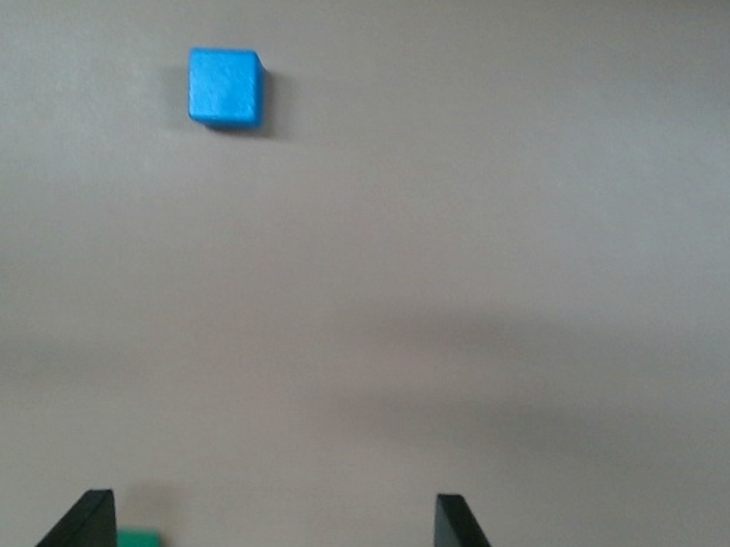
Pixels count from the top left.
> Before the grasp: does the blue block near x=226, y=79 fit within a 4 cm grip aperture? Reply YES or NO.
NO
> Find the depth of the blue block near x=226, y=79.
39.0 cm
